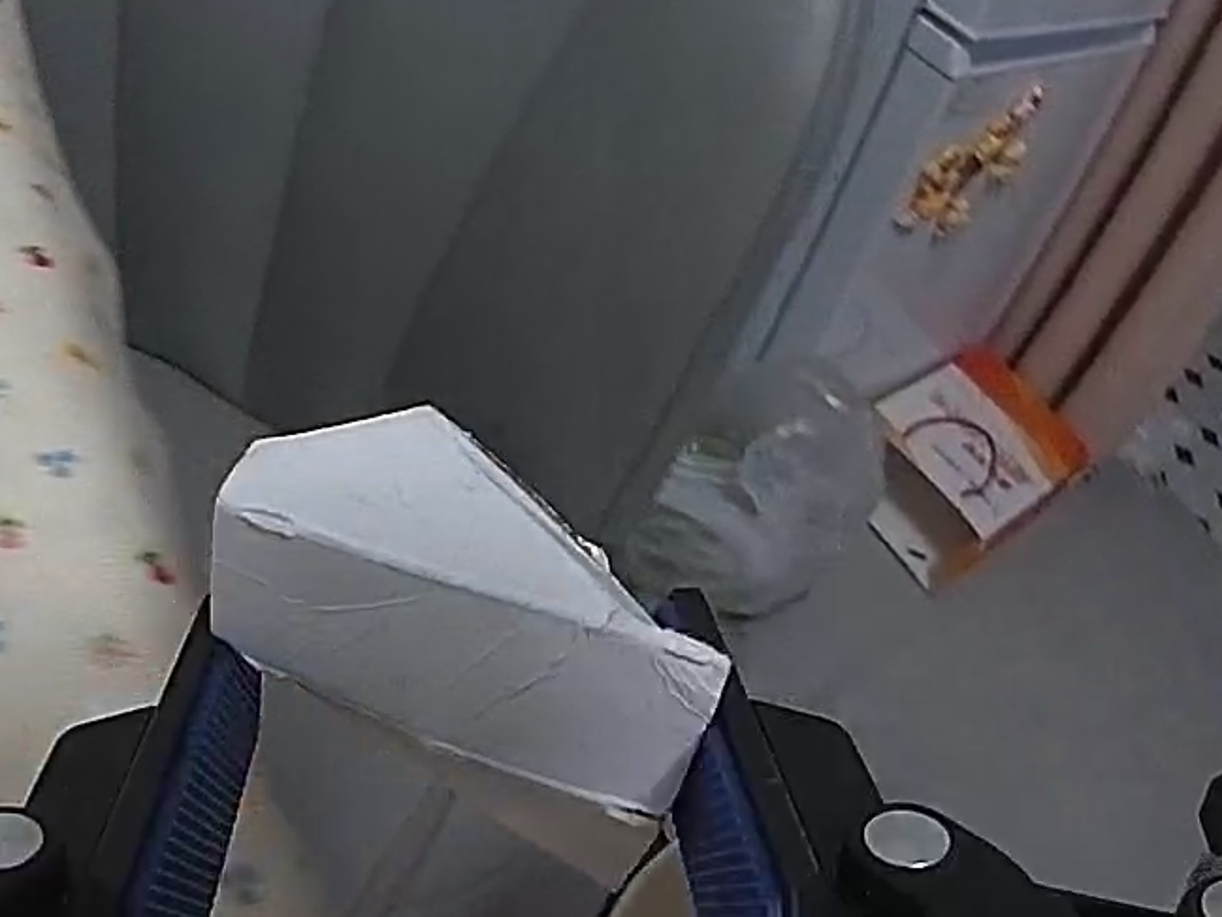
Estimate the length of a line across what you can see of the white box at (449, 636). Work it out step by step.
Real size ≈ 2.7 cm
Endpoints: (402, 736), (521, 488)
Size in pixels = sqrt((521 - 402)^2 + (736 - 488)^2) = 275 px
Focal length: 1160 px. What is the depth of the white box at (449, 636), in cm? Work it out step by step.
Distance from the camera = focal length * real size / size in pixels = 1160 * 2.7 / 275 = 11.4 cm
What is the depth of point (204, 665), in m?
0.102
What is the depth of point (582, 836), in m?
0.105
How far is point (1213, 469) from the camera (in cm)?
143.6
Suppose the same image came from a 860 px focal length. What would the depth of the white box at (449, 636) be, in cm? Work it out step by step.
Distance from the camera = focal length * real size / size in pixels = 860 * 2.7 / 275 = 8.4 cm
